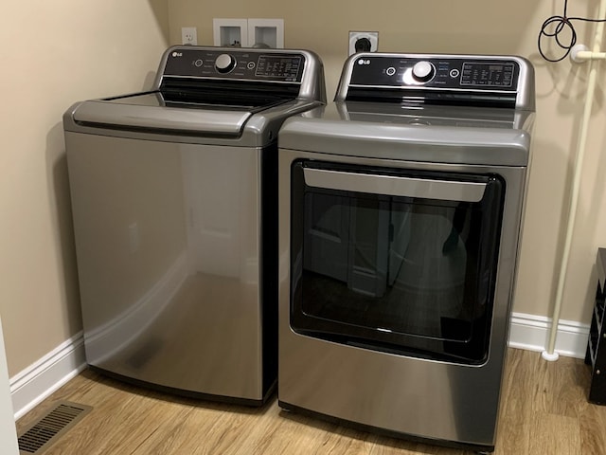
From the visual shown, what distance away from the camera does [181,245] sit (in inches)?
65.2

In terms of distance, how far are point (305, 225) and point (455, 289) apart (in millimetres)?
389

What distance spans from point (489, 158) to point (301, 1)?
103 cm

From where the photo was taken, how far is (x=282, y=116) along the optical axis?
5.31 ft

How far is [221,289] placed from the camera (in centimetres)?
166

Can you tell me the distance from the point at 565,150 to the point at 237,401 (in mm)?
1227

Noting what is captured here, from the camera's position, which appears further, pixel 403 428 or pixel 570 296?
pixel 570 296

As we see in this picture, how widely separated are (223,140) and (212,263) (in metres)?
0.33

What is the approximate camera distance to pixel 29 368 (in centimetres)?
178

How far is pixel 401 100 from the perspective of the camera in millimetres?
1844

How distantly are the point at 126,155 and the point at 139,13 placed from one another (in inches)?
26.4

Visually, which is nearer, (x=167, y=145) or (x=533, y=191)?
(x=167, y=145)

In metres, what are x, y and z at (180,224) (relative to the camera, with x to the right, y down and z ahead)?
(-0.32, -0.01, 1.64)

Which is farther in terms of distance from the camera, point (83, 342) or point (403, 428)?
point (83, 342)

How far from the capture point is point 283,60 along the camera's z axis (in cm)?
194

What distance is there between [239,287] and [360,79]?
0.73 m

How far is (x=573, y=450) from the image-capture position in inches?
63.9

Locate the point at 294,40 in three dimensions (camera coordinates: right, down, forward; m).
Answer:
(-0.03, -0.63, 2.13)

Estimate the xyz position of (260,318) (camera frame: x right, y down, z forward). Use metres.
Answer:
(-0.11, 0.24, 1.66)

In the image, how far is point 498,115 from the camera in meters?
1.61

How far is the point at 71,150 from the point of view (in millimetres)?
1711
